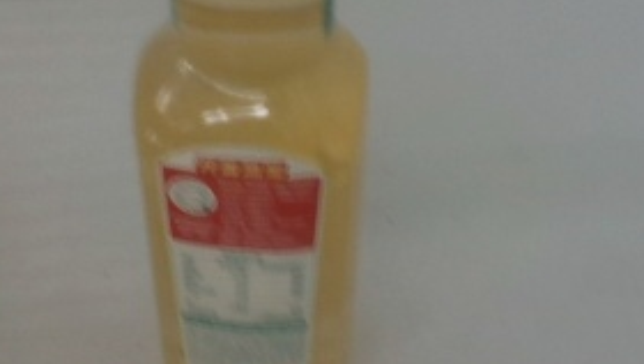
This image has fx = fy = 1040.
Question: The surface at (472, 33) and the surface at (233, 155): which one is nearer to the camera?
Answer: the surface at (233, 155)

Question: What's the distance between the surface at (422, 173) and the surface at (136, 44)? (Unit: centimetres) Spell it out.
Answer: fifteen centimetres

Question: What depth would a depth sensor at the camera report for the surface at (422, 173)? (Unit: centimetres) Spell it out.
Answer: forty-four centimetres

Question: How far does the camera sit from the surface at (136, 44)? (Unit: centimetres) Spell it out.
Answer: fifty centimetres

